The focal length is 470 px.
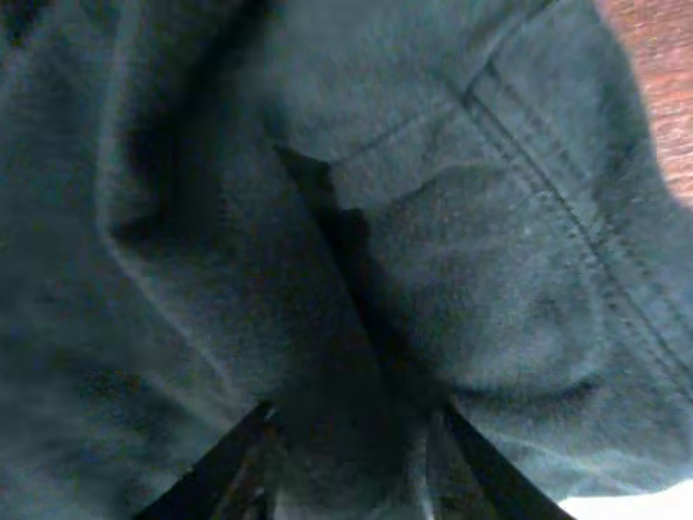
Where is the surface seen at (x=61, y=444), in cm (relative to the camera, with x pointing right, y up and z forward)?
(-7.4, -4.8, 12.1)

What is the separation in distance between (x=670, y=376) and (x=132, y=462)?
124 millimetres

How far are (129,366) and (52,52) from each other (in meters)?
0.075

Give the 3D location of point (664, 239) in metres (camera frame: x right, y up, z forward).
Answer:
(0.061, 0.004, 0.088)

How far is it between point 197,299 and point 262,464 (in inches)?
1.44

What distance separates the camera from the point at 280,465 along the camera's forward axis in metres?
0.100

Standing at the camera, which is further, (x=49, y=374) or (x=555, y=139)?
(x=49, y=374)

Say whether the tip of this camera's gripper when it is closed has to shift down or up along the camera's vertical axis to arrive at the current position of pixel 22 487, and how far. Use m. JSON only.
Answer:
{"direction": "down", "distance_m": 0.027}

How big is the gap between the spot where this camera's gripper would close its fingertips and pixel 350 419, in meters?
0.006

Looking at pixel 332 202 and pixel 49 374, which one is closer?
pixel 332 202

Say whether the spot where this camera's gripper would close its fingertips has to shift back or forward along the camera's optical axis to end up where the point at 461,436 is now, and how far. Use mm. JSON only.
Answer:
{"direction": "back", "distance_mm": 18}

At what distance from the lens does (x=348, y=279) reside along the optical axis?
10.1cm

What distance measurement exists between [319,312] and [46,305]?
0.238 ft

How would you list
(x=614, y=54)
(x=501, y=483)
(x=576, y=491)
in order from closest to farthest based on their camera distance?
(x=501, y=483)
(x=614, y=54)
(x=576, y=491)

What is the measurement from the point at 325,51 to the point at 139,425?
9.8cm

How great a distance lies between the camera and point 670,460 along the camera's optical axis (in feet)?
0.291

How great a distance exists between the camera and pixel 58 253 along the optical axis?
0.116 m

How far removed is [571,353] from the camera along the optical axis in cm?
9.3

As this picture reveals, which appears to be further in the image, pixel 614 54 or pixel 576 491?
pixel 576 491

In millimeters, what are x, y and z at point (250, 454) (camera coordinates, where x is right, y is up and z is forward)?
(-15, -30, 72)

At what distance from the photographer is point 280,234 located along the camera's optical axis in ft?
0.323

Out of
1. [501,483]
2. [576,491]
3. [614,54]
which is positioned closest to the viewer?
[501,483]

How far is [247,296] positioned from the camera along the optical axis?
0.098m

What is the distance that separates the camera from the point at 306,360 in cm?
10.0

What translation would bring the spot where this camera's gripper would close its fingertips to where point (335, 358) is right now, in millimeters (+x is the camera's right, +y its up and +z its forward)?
(-3, 13, 5)

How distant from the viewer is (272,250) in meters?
0.098

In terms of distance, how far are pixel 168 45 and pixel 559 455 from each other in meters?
0.113
